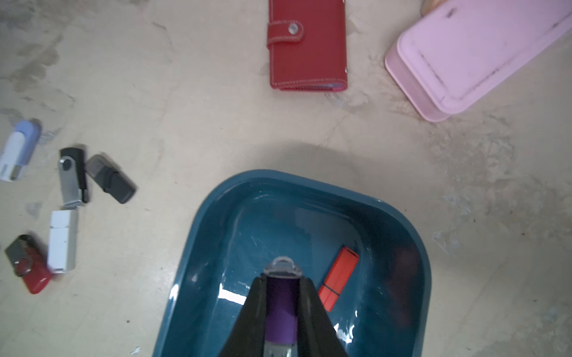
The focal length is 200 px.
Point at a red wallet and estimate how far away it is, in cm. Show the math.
Location: (307, 25)
Edge pixels: (267, 45), (345, 45)
Size in pixels = 345 - 267 = 78 px
Real size ≈ 8.0 cm
Distance = focal length × real size / size in pixels = 200 × 8.0 / 78 = 20.5 cm
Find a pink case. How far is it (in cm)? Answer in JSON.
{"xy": [473, 40], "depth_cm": 18.9}
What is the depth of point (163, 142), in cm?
21.3
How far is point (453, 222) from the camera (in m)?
0.20
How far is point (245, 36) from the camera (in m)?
0.23
